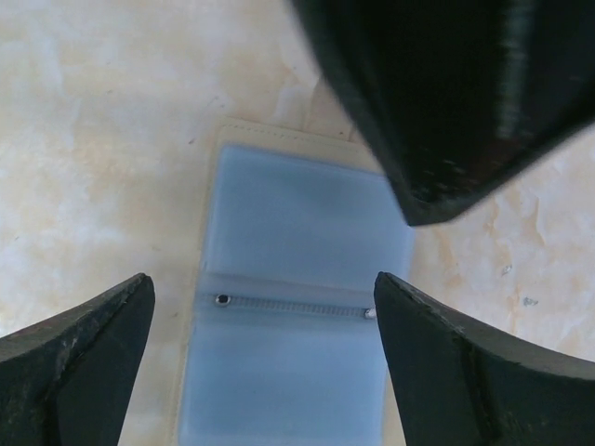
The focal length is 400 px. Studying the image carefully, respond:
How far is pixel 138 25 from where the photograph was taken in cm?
16.1

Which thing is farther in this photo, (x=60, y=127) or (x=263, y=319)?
(x=263, y=319)

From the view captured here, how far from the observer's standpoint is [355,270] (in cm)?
19.7

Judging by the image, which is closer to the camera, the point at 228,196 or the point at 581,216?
the point at 228,196

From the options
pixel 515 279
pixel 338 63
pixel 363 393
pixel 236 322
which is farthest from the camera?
pixel 515 279

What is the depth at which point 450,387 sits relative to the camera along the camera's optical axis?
3.53 inches

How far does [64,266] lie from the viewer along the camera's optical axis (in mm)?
160

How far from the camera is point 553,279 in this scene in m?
0.23

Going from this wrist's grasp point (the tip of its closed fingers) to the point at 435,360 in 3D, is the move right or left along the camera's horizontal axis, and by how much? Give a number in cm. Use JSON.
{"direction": "right", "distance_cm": 4.5}

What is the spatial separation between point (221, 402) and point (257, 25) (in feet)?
0.56

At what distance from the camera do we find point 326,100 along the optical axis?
18.6cm

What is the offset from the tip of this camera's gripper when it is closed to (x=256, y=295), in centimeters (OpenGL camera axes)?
(-0.7, -1.2, -3.6)

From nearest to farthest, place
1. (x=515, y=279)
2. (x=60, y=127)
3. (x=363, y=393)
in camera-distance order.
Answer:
1. (x=60, y=127)
2. (x=363, y=393)
3. (x=515, y=279)

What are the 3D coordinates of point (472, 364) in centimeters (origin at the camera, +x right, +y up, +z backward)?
(3.4, -2.8, -8.0)

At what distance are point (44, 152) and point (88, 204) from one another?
0.087ft

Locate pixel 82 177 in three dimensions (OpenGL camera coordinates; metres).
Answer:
(-0.088, 0.019, -0.159)

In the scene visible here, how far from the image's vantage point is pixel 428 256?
8.21 inches

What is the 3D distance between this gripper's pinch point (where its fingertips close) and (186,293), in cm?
4.7

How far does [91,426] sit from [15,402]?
1.38 inches

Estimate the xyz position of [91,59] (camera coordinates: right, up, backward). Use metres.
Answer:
(-0.083, 0.066, -0.157)

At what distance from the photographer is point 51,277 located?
159 millimetres

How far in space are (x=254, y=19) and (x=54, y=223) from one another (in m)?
0.12

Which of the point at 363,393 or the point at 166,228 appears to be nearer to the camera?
the point at 166,228

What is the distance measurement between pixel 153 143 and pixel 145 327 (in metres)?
0.08

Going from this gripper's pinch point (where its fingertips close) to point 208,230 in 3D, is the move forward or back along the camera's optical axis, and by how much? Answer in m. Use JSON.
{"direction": "forward", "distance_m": 0.027}

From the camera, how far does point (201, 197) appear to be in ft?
0.57

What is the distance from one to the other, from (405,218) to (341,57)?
56mm
